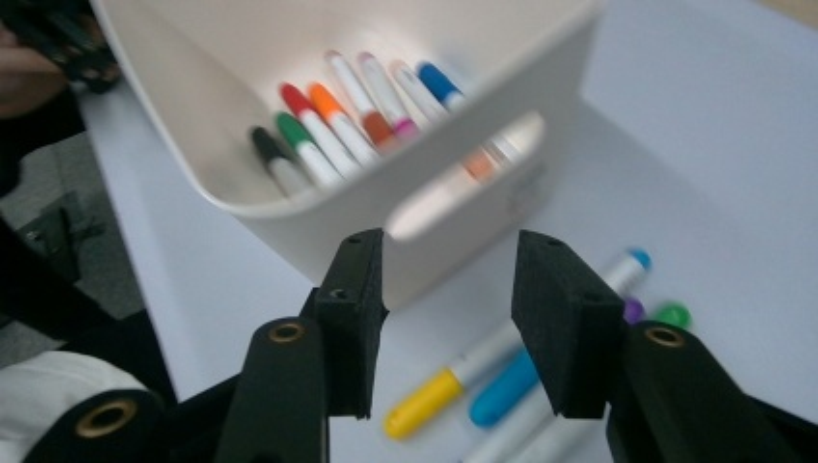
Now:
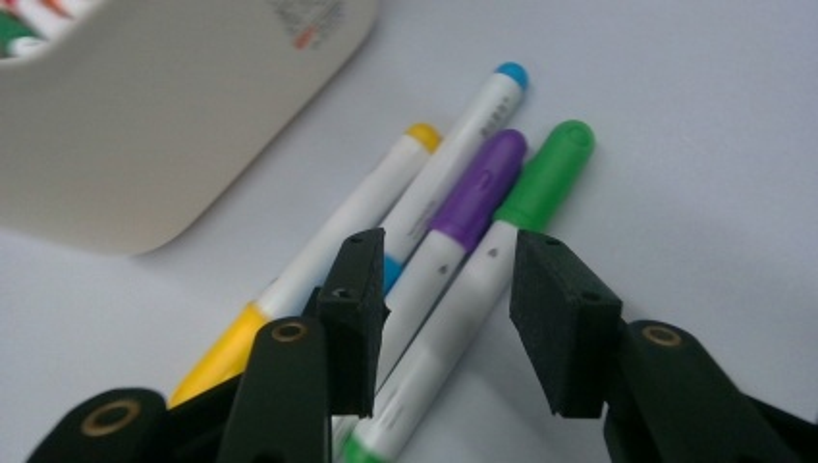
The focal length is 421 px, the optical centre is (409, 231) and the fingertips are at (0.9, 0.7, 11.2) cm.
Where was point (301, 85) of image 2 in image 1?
[497, 230]
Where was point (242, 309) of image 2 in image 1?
[438, 370]
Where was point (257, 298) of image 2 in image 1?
[452, 366]
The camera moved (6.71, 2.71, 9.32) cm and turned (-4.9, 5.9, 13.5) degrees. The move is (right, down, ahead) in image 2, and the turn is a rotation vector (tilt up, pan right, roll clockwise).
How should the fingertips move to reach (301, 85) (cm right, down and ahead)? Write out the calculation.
Same point in image 1: (497, 230)
Lens distortion: small
With the camera's turn undone = (497, 230) rotated by (4.9, -5.9, -13.5) degrees = (446, 179)
Parallax in x = 446 - 301 = 145 px
Pixels from centre = 446 - 409 = 37 px
Depth = (focal length * move right - pixels from centre * move ahead) / parallax = (421 * 6.71 - 37 * 9.32) / 145 = (2824.91 - 344.84) / 145 = 2480.07 / 145 = 17.1 cm
Right of the camera = (x - centre x) * depth / focal length = (301 - 409) * 17.1 / 421 = -4.4 cm
Down from the camera = (y - centre y) * depth / focal length = (85 - 231) * 17.1 / 421 = -5.9 cm
Offset = (right, down, depth) - fingertips = (-4.4, -5.9, 17.1) - (0.9, 0.7, 11.2) = (-5.3, -6.6, 5.9) cm
Is that point where the fingertips would close? no
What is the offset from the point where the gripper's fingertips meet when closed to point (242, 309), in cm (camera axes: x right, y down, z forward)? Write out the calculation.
Same point in image 1: (438, 370)
Lens distortion: small
With the camera's turn undone = (438, 370) rotated by (4.9, -5.9, -13.5) degrees = (421, 326)
Parallax in x = 421 - 242 = 179 px
Pixels from centre = 421 - 409 = 12 px
Depth = (focal length * move right - pixels from centre * move ahead) / parallax = (421 * 6.71 - 12 * 9.32) / 179 = (2824.91 - 111.84) / 179 = 2713.07 / 179 = 15.2 cm
Right of the camera = (x - centre x) * depth / focal length = (242 - 409) * 15.2 / 421 = -6.0 cm
Down from the camera = (y - centre y) * depth / focal length = (309 - 231) * 15.2 / 421 = 2.8 cm
Offset = (right, down, depth) - fingertips = (-6.0, 2.8, 15.2) - (0.9, 0.7, 11.2) = (-6.9, 2.1, 4.0) cm
Is that point where the fingertips would close? no
